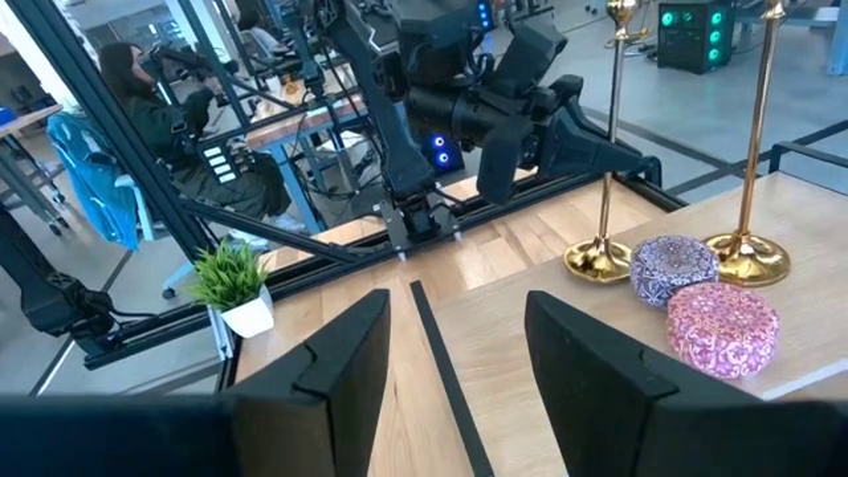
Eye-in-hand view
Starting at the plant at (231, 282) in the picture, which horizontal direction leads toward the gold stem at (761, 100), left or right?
Right
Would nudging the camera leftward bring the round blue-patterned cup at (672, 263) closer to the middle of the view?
No
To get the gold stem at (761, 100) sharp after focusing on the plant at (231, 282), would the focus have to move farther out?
No
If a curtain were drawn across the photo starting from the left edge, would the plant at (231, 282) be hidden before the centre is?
Yes
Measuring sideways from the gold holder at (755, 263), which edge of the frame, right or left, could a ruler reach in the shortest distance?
Right
